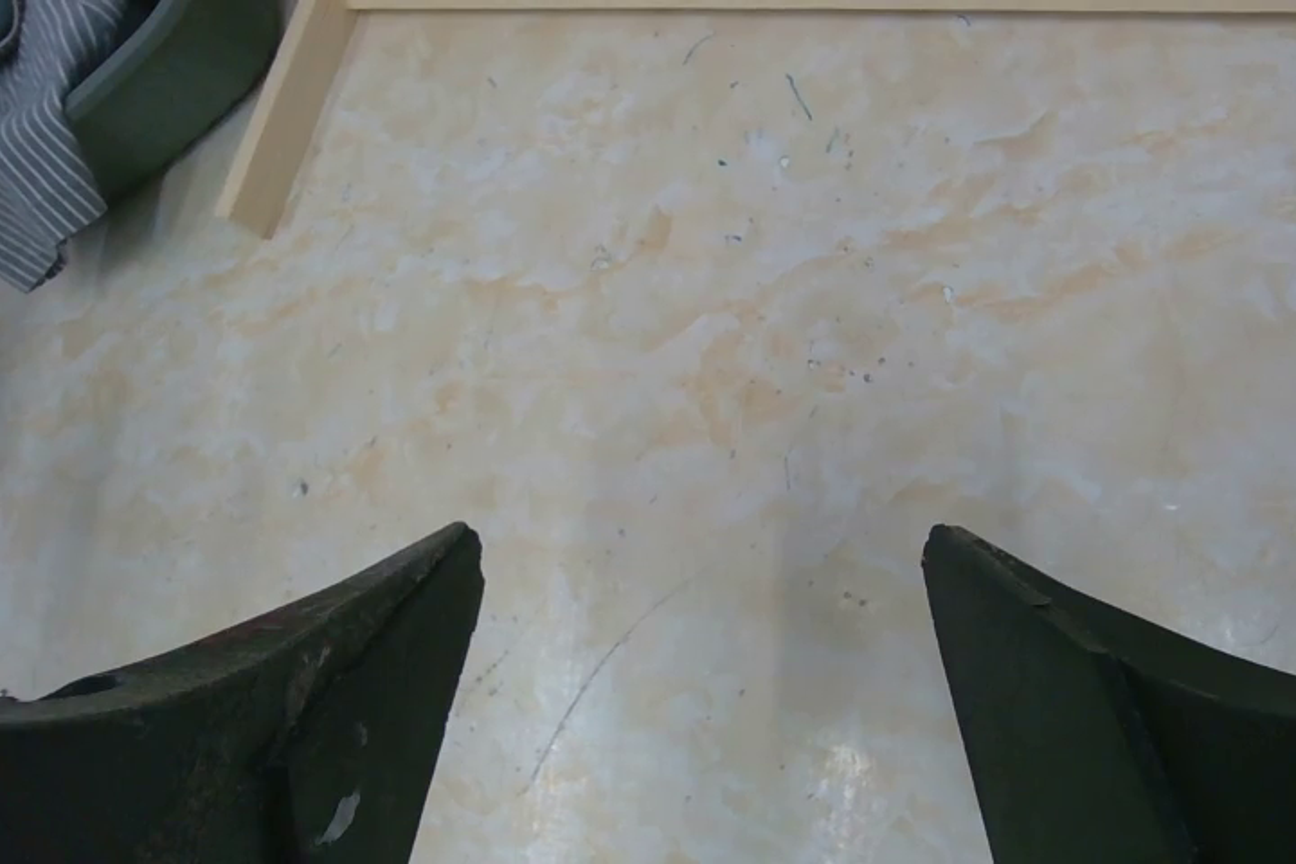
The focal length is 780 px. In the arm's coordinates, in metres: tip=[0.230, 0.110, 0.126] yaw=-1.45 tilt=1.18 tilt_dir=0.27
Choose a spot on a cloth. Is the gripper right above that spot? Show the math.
Cloth: pixel (29, 188)
Where the gripper would land: (836, 595)
Gap right in the picture ≈ -0.371 m
Gap up in the picture ≈ 0.196 m
Picture right, in the arm's axes = (cos(yaw), sin(yaw)) = (cos(-1.45), sin(-1.45)) = (0.121, -0.993)
Picture up, in the arm's axes = (-sin(yaw), cos(yaw)) = (0.993, 0.121)
Move = gap right × picture right + gap up × picture up = -0.371 × (0.121, -0.993) + 0.196 × (0.993, 0.121) = (0.150, 0.392) m
Target = tip + move = (0.230, 0.110) + (0.150, 0.392) = (0.380, 0.502) m
Length of the move = √(0.150² + 0.392²) = 0.420 m
Lined up (within 0.02 m)? 0.420 ≥ 0.02, so no
